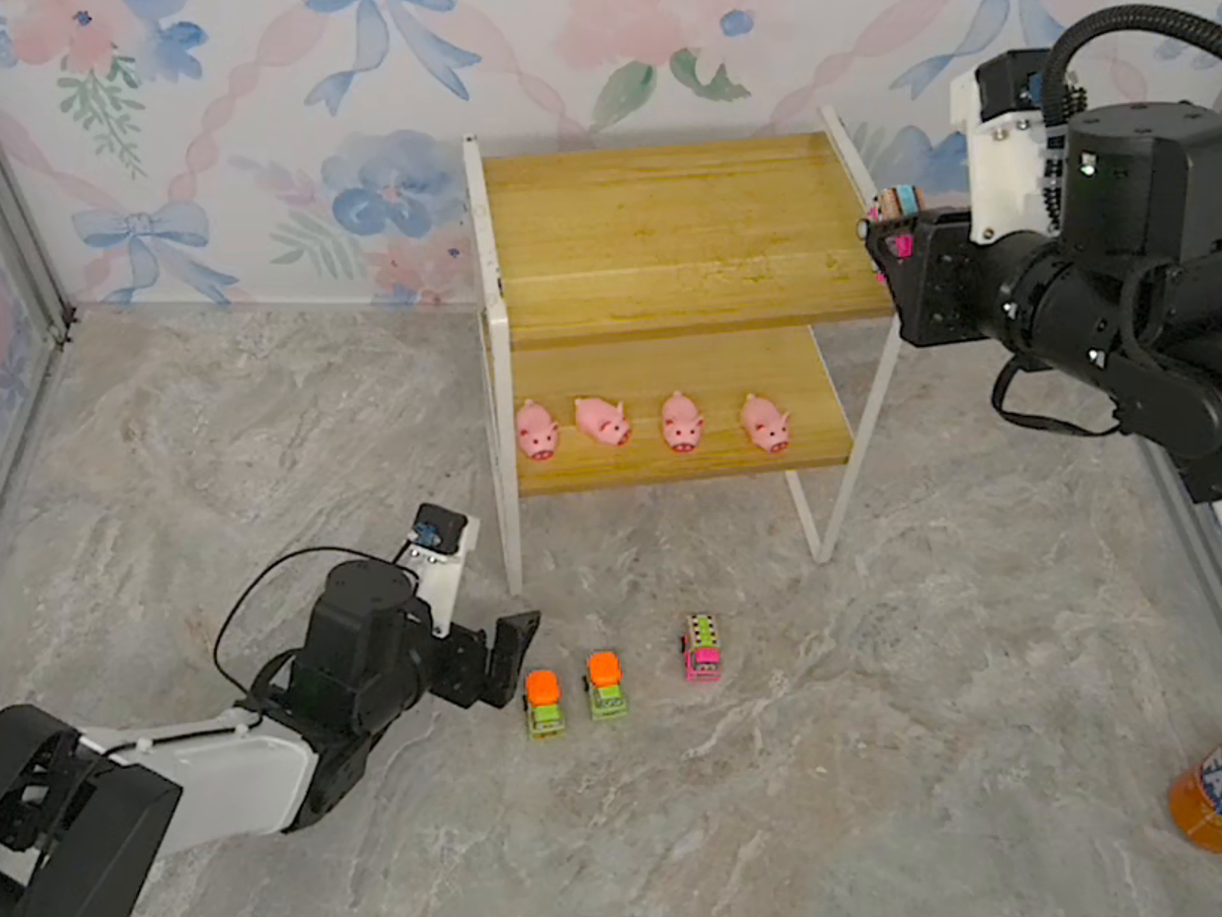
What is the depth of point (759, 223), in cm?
82.4
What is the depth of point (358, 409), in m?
1.145
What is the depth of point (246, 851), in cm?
86.1
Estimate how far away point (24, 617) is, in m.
0.993
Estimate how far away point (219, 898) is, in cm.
84.7
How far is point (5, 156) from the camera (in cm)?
109.4
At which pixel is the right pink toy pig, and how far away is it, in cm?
(765, 424), 89.7 cm
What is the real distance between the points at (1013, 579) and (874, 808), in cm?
26.7
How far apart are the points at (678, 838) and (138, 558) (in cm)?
54.2
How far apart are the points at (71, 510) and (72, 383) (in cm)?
17.3
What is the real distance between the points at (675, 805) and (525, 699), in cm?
14.6
